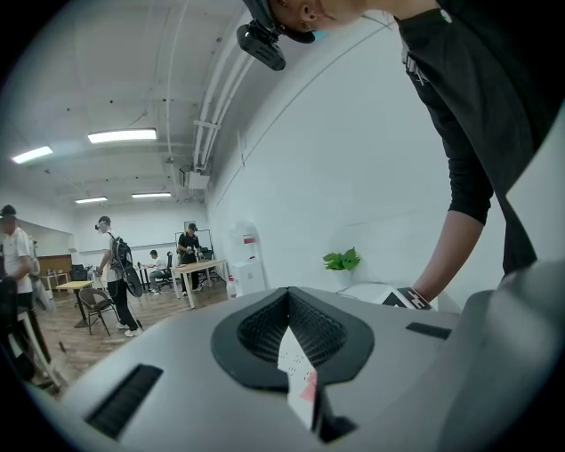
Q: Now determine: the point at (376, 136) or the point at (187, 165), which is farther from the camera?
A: The point at (187, 165) is further away.
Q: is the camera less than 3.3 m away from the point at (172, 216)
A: nope
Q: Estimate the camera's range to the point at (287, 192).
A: The camera is 1.09 m from the point at (287, 192).
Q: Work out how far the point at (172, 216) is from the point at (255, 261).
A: About 4.56 m, straight-line.
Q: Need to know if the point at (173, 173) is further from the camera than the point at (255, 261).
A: yep
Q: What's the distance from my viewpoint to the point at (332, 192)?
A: 0.77 m.
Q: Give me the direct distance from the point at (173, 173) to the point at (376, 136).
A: The distance is about 3.96 m.
